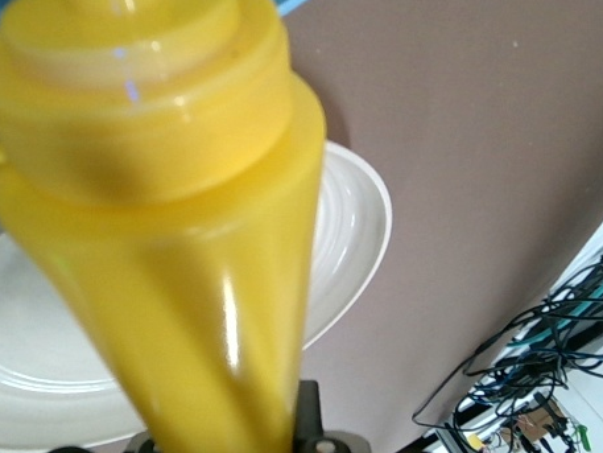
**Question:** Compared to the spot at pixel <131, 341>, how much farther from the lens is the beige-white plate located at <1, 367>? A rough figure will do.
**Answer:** It's 12 centimeters farther away.

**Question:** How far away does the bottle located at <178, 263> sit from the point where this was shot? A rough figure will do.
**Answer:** The camera is 8 centimeters from the bottle located at <178, 263>.

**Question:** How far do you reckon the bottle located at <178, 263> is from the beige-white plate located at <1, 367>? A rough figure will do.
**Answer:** They're about 17 centimeters apart.

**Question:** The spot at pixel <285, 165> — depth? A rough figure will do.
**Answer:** 8 centimeters or so.

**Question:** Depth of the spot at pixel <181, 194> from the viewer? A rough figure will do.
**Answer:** The spot at pixel <181, 194> sits about 7 centimeters away.

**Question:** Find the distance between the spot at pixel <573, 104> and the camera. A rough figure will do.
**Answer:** I'd say 30 centimeters.

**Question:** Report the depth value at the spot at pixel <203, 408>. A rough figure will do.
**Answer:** 10 centimeters or so.

